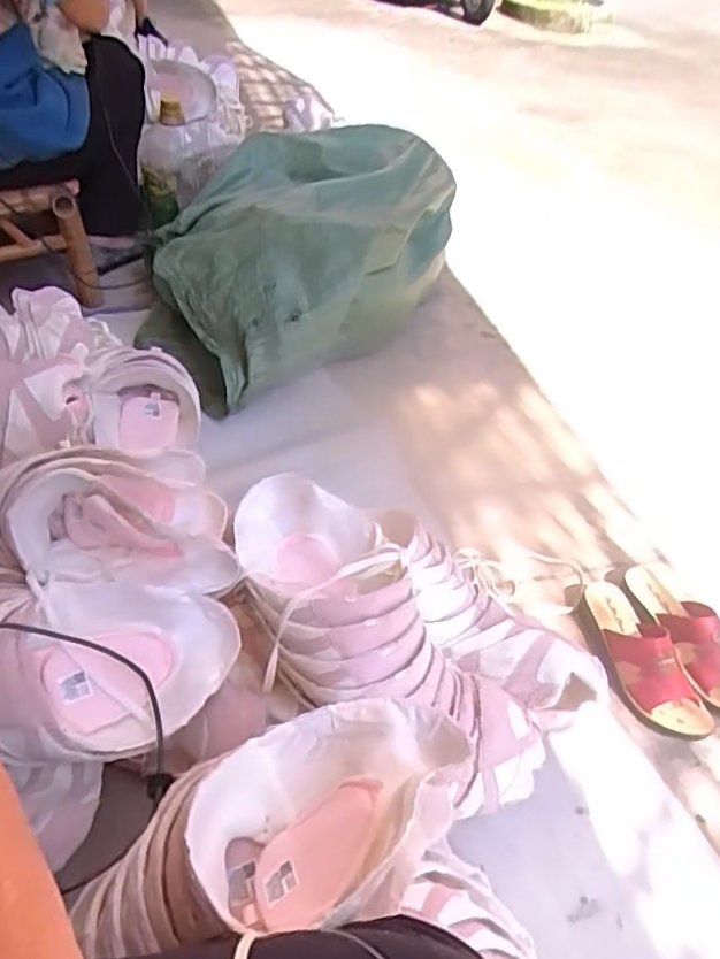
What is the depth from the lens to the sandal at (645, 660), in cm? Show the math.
Edges: (594, 581), (689, 740)
Physical span across the view ≈ 24.2 cm
Span in the image = sqrt((689 - 594)^2 + (740 - 581)^2) = 185 px
Focal length ≈ 680 px
Distance from the camera = focal length * physical span / span in the image = 680 * 24.2 / 185 = 89.0 cm
